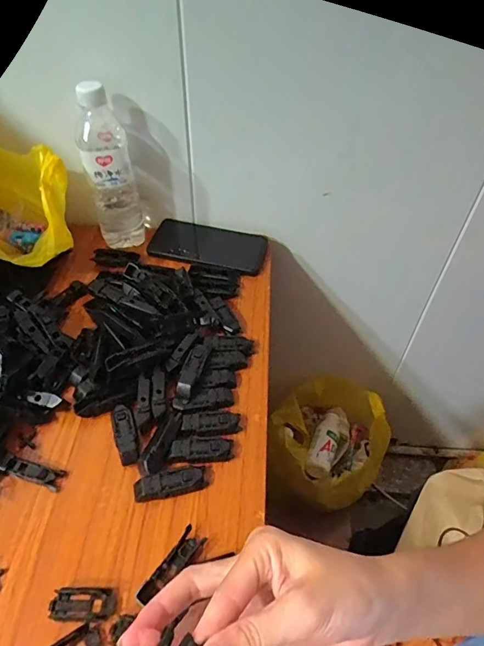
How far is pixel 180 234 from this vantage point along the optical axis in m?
0.685

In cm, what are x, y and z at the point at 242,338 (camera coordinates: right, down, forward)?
(0.0, 1.8, 51.2)

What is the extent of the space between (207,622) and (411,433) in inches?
38.08

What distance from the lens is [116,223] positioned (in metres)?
0.623

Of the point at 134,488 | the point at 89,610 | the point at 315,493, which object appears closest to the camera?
the point at 89,610

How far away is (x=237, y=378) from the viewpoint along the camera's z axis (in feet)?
1.606

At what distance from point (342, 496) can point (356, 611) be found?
0.672 meters

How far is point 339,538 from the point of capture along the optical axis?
94.1 cm

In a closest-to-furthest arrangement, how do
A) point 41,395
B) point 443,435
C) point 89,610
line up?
point 89,610 → point 41,395 → point 443,435

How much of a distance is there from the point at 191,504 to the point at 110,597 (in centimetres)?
9.5

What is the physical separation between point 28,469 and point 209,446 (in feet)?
0.557

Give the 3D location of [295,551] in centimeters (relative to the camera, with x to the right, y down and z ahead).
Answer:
(2.9, 12.3, 23.4)

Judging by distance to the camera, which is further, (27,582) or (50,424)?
(50,424)

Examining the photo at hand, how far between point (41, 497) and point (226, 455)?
6.89 inches

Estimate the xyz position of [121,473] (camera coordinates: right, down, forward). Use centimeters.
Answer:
(-11.5, 14.4, 41.3)

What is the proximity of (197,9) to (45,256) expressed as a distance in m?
0.322

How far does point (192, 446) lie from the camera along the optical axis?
420 mm

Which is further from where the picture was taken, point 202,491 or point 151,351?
point 151,351

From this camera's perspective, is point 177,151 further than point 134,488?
Yes

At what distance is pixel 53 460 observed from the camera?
0.427 meters

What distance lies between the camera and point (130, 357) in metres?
0.463

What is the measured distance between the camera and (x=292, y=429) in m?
0.874

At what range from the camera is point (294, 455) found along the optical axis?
2.744ft
